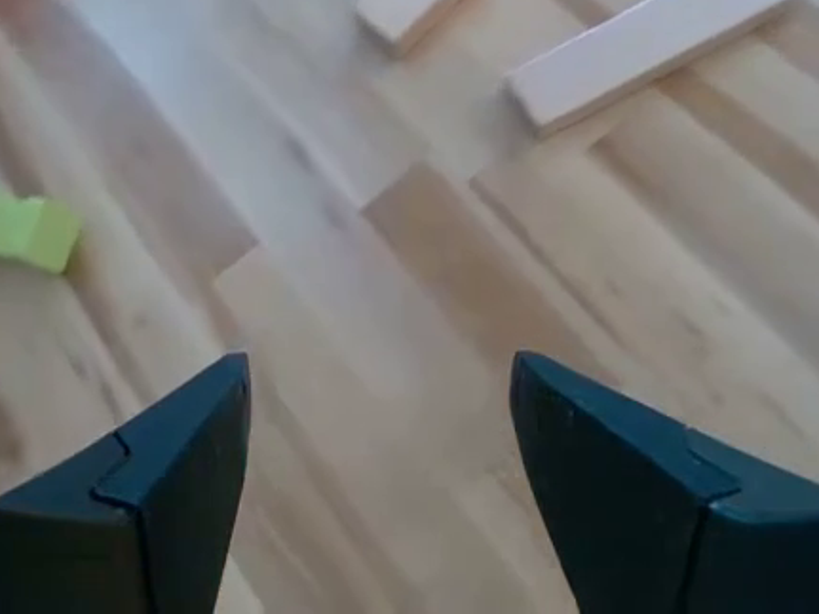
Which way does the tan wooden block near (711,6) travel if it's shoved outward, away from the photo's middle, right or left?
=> right
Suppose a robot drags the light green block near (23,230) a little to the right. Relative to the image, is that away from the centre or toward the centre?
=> toward the centre
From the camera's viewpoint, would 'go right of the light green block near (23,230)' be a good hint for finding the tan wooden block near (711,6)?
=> yes
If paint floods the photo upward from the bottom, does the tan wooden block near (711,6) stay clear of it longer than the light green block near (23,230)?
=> yes
